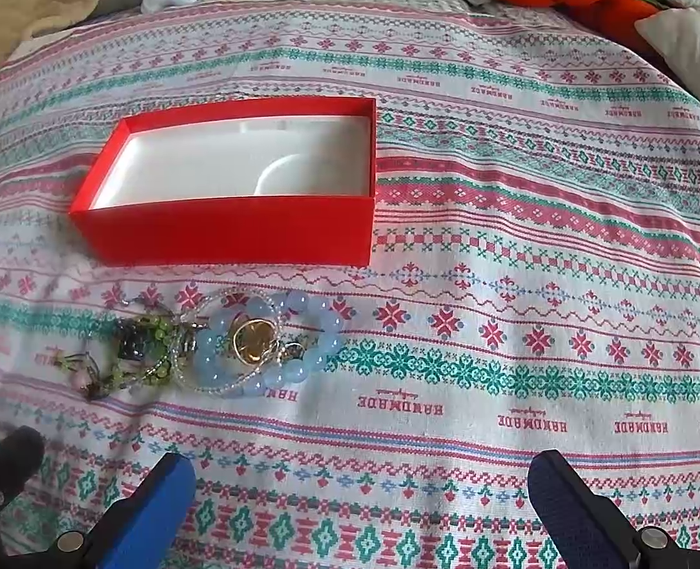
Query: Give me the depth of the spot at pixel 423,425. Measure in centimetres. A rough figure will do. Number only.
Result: 18
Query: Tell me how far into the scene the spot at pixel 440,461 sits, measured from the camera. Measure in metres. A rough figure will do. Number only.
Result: 0.16
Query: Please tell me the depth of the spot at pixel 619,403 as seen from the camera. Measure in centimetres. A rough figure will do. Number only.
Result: 18
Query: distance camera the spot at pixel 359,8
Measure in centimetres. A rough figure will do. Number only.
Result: 39
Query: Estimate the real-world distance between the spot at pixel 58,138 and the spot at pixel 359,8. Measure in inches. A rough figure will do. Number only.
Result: 14
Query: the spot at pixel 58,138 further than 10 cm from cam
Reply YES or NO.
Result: YES.
